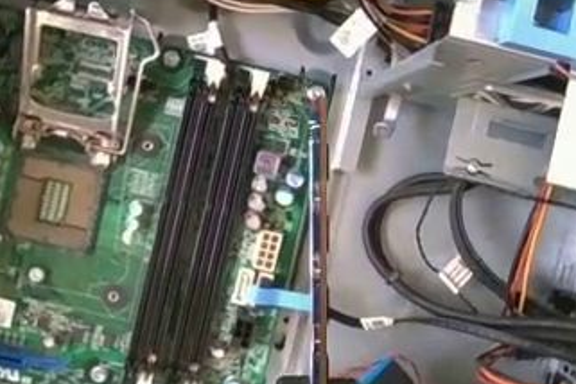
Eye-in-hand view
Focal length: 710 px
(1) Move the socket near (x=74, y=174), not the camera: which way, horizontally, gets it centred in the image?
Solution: right
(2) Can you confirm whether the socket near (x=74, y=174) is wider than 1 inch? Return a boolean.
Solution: True
